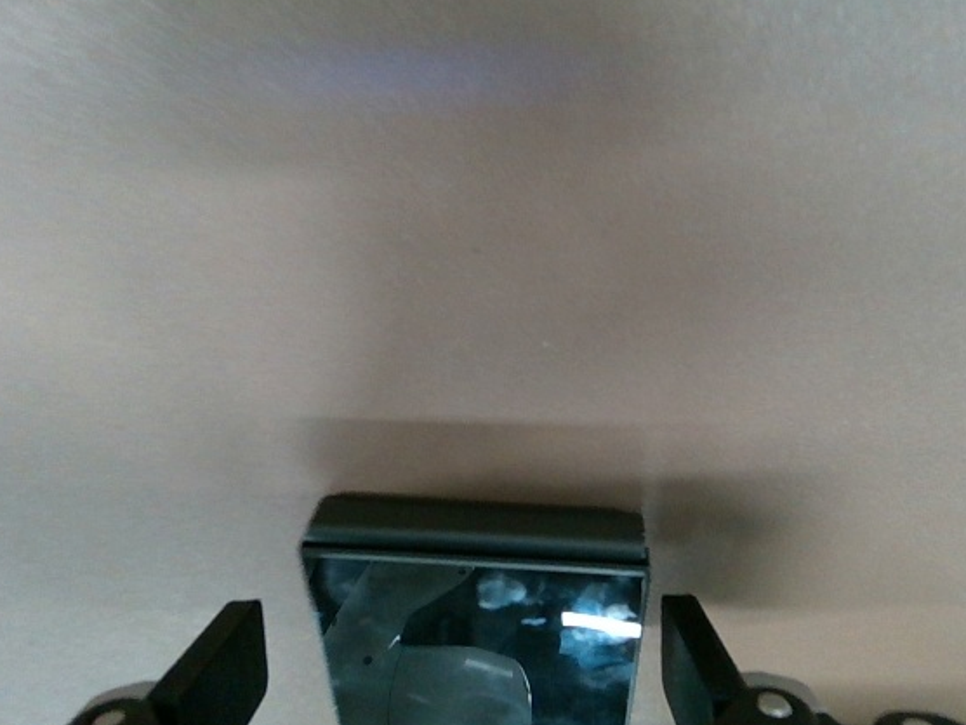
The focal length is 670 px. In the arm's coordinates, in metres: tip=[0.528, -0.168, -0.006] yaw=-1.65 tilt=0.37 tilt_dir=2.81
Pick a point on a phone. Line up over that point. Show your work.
Phone: at (475, 640)
Where the gripper would land: (463, 609)
Error right in the image ≈ 0.004 m
Error up in the image ≈ 0.008 m, ignoring height (the point only appears below the landing spot because of the viewpoint)
Image right, in the arm's axes = (cos(yaw), sin(yaw)) = (cos(-1.65), sin(-1.65)) = (-0.079, -0.997)
Image up, in the arm's axes = (-sin(yaw), cos(yaw)) = (0.997, -0.079)
Move = error right × image right + error up × image up = 0.004 × (-0.079, -0.997) + 0.008 × (0.997, -0.079) = (0.008, -0.005) m
New position = tip + move = (0.528, -0.168) + (0.008, -0.005) = (0.536, -0.173) m
Length of the move = √(0.008² + (-0.005)²) = 0.009 m
Lined up to begin with (within 0.02 m)? 0.009 < 0.02, so yes
